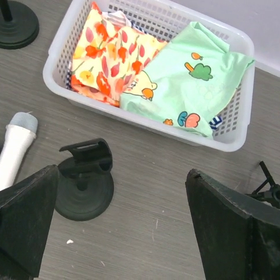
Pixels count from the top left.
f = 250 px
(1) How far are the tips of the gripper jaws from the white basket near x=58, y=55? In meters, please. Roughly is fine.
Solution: ~0.32 m
